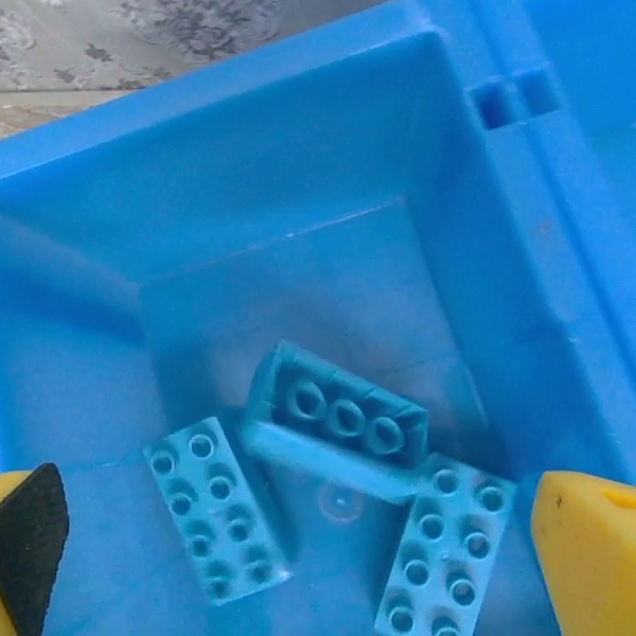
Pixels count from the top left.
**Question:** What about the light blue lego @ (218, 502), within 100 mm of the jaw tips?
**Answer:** no

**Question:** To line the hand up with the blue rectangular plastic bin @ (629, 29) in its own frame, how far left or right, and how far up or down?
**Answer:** right 95 mm, up 70 mm

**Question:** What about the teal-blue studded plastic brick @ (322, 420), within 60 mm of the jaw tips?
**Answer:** no

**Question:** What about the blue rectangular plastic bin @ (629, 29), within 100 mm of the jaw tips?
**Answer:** no

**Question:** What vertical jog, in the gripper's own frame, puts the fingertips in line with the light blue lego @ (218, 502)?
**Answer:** down 88 mm

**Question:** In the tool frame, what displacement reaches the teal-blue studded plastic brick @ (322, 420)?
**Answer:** right 10 mm, down 51 mm, forward 86 mm

